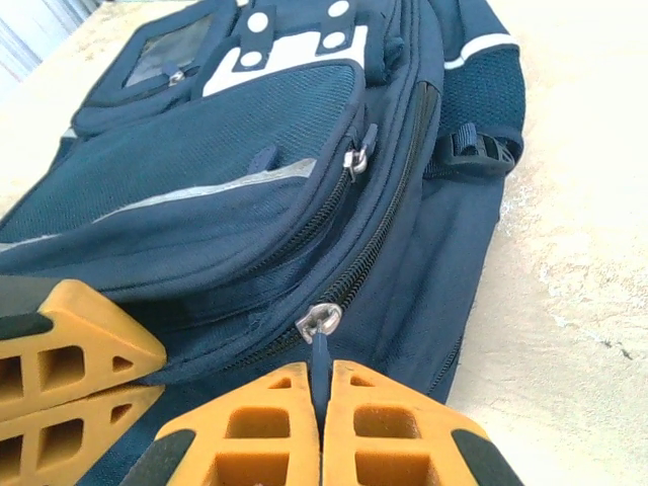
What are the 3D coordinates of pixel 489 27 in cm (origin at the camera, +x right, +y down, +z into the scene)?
(11.3, -14.3, 26.6)

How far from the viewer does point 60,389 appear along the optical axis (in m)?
0.10

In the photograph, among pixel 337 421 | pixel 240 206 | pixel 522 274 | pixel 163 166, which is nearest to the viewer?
pixel 337 421

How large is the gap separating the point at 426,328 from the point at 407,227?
46 mm

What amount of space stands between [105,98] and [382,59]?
0.735ft

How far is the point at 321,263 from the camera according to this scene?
0.13 meters

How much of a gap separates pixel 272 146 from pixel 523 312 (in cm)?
17.8

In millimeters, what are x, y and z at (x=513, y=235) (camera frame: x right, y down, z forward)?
(128, -3, 264)

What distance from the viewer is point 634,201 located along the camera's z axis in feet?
0.84

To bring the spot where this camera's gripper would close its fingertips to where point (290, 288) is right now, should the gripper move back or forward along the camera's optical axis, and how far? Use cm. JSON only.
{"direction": "forward", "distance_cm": 3.4}

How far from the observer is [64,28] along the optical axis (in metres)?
0.63

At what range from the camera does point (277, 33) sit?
27.9cm

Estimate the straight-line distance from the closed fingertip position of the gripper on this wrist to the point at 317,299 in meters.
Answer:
0.03

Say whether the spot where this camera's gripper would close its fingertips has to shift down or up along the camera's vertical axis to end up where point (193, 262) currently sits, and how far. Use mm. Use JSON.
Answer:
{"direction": "up", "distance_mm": 26}

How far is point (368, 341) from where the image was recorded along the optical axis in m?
0.16

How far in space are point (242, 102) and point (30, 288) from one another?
128 mm

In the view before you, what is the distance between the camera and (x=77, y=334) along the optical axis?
102 mm

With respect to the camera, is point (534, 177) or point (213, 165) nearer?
point (213, 165)

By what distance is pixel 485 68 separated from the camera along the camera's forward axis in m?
0.25

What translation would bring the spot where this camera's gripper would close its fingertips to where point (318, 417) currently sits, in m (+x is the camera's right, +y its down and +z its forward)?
(-0.001, -0.003, -0.025)

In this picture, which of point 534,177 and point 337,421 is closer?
point 337,421

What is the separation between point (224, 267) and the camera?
12.8cm

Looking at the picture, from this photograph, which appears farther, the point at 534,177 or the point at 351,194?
the point at 534,177

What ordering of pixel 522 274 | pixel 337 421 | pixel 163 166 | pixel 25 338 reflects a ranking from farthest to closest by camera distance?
pixel 522 274, pixel 163 166, pixel 25 338, pixel 337 421

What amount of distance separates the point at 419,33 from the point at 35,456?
0.26m

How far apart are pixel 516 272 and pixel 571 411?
8.2 centimetres

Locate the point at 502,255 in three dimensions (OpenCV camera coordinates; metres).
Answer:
(0.118, 0.010, 0.259)
